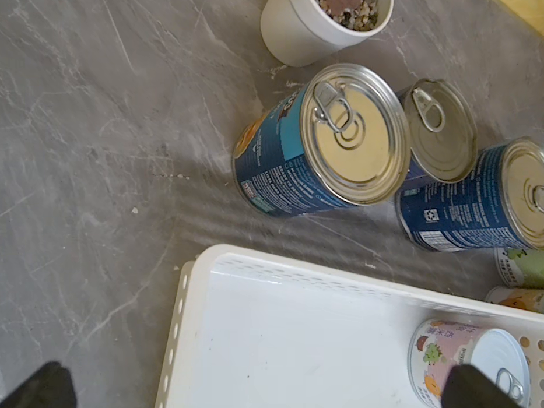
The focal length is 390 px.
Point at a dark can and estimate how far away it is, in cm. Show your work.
Pixel: (437, 112)
Edges: (436, 80), (440, 181)
Apparent size = √((440 − 436)² + (181 − 80)²) = 101 px
Real size ≈ 7.1 cm
Distance from the camera = focal length × real size / apparent size = 390 × 7.1 / 101 = 27.4 cm
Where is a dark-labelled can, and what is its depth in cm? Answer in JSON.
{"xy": [320, 156], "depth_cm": 23.4}
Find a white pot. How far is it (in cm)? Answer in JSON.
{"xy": [301, 35], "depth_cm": 31.4}
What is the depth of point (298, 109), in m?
0.234
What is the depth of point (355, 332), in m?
0.342
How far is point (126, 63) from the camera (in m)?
0.304
